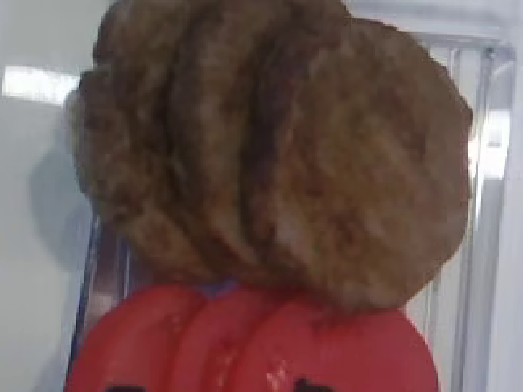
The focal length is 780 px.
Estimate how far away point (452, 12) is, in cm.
27.4
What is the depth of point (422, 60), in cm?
23.5
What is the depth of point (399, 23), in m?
0.274
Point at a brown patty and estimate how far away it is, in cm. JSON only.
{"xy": [356, 164], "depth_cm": 22.4}
